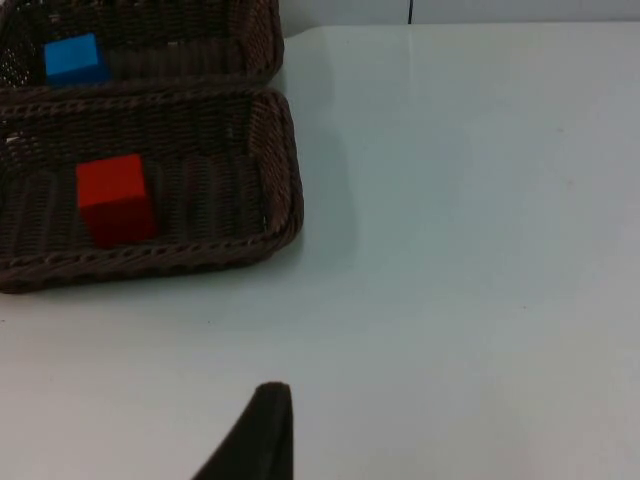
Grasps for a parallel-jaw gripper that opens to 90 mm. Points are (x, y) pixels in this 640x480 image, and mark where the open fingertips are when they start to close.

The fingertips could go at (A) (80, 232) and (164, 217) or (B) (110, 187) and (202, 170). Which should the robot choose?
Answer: A

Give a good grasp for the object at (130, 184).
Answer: [[75, 214], [166, 196]]

